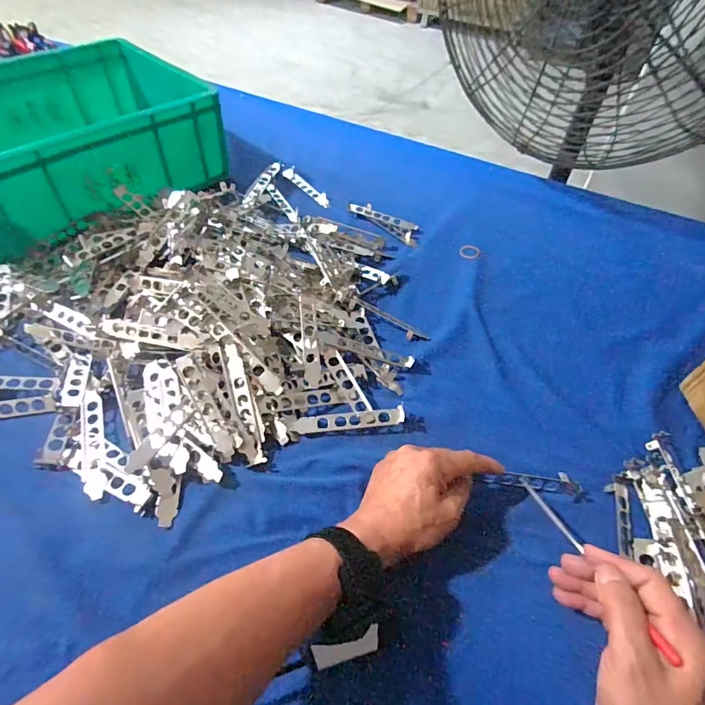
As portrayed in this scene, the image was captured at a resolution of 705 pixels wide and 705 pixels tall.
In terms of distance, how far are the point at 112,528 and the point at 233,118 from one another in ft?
2.759

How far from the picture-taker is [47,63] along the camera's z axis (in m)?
0.732

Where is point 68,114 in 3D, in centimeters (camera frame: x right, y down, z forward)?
(-54.3, -45.5, 81.7)

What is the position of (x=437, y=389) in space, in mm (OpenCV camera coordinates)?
(102, 45, 512)

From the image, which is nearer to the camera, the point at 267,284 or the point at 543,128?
the point at 267,284

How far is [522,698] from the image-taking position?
1.068 ft

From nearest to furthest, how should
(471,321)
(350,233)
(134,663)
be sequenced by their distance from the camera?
1. (134,663)
2. (471,321)
3. (350,233)

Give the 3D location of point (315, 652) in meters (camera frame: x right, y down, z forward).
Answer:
(-0.026, 0.214, 0.304)

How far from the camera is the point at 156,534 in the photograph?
0.389 meters

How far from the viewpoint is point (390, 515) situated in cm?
34.8

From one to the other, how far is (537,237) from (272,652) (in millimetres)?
672

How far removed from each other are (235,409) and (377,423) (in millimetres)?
152

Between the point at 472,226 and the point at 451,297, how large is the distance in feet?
0.623

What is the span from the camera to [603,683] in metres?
0.276

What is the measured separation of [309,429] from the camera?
45.7cm

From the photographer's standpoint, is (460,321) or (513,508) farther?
(460,321)

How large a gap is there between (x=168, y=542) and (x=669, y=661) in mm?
383

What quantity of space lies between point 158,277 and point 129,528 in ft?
1.040

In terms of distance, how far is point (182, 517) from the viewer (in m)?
0.399

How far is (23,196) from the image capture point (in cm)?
57.1

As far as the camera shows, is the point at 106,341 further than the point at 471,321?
No

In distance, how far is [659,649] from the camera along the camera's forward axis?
269 mm

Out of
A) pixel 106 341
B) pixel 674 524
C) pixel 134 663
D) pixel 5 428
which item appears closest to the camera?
pixel 134 663
